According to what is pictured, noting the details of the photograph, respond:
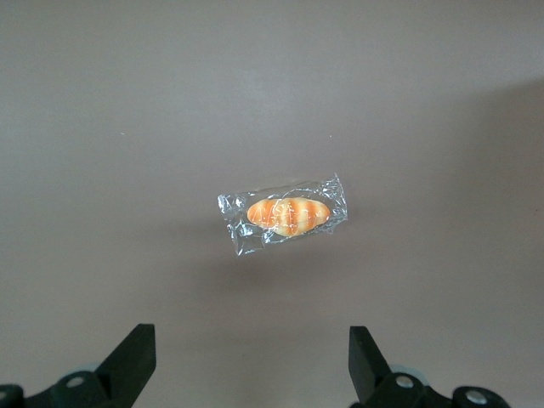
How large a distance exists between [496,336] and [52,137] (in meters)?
0.834

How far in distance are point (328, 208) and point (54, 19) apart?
1.621 feet

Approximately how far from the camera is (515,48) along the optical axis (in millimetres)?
507

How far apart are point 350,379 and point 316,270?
0.226 meters

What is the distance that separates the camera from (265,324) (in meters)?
0.583

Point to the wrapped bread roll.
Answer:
(287, 214)

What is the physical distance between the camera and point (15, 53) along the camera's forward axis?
48.5cm

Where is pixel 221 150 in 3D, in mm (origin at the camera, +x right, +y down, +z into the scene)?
(-84, -91, 522)

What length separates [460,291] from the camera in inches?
22.91

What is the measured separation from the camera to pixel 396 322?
0.589 metres

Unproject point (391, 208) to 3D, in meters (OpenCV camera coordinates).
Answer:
(0.195, 0.000, 0.548)

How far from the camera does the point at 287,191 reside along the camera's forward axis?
1.748 feet

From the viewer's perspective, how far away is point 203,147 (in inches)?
20.49

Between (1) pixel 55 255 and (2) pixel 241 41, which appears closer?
(2) pixel 241 41

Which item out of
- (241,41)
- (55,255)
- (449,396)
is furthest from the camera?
(449,396)

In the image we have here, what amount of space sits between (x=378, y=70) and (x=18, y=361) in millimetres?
784

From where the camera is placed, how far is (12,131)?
50.7 centimetres

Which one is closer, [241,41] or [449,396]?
[241,41]
